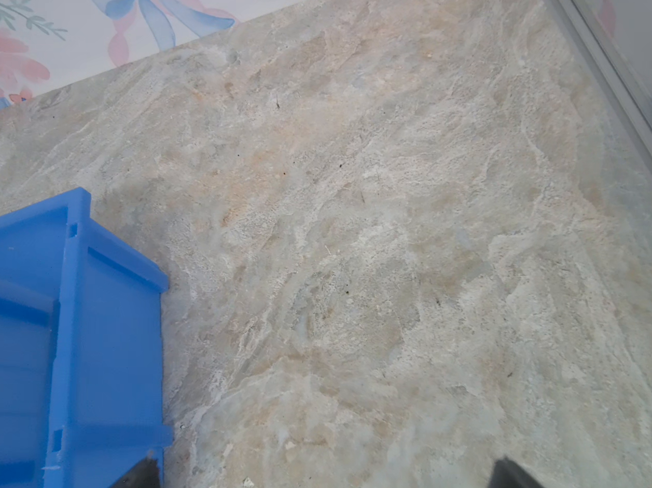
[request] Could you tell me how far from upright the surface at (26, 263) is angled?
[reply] 3°
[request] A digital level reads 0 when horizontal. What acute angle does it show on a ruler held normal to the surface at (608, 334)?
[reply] 90°
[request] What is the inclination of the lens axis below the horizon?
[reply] 61°
